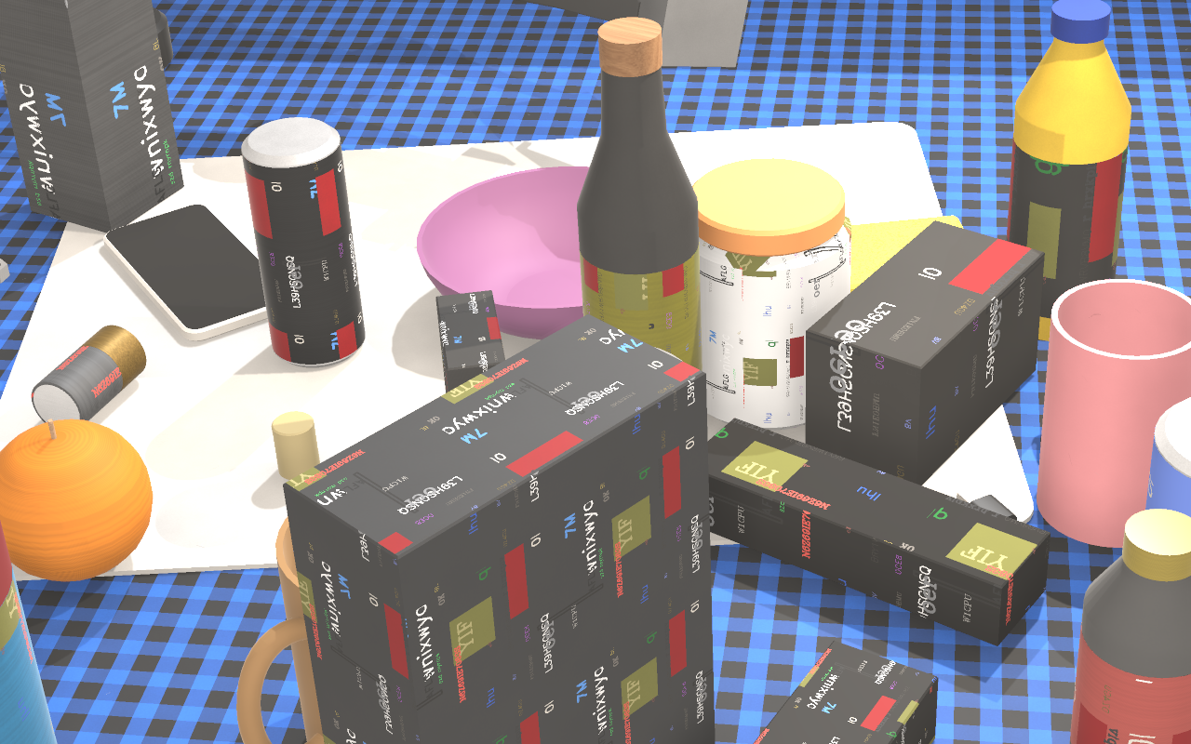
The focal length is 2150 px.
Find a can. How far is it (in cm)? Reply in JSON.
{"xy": [304, 241], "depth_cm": 115.7}
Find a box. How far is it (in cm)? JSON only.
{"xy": [923, 351], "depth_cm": 105.4}
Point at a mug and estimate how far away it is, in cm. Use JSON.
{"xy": [1108, 402], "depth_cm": 99.9}
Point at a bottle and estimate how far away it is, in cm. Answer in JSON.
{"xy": [639, 204], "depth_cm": 103.5}
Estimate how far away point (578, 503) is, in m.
0.79
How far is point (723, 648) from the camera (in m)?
0.99
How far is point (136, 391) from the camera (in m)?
1.20
